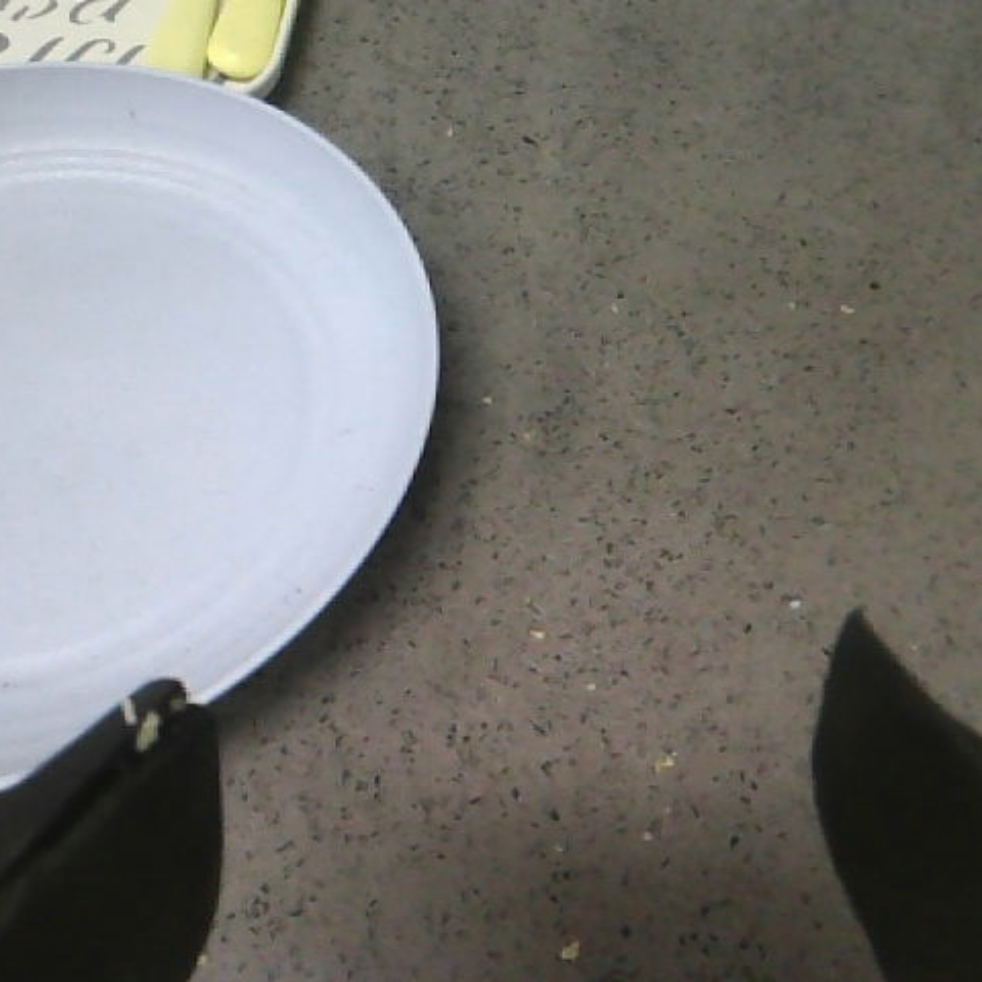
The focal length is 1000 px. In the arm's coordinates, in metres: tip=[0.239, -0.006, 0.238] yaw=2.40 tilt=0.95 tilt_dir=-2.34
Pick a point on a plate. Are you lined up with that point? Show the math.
Plate: at (140, 328)
Going straight down, the gripper lands at: (499, 933)
Offset right in the image: about -0.104 m
Offset up in the image: about 0.162 m
Image right, in the arm's axes = (cos(yaw), sin(yaw)) = (cos(2.40), sin(2.40)) = (-0.737, 0.675)
Image up, in the arm's axes = (-sin(yaw), cos(yaw)) = (-0.675, -0.737)
Move = offset right * image right + offset up * image up = -0.104 * (-0.737, 0.675) + 0.162 * (-0.675, -0.737) = (-0.033, -0.190) m
Goal = tip + move = (0.239, -0.006) + (-0.033, -0.190) = (0.206, -0.196) m
Distance to move = sqrt((-0.033)^2 + (-0.190)^2) = 0.193 m
Lined up (within 0.02 m)? 0.193 >= 0.02, so no
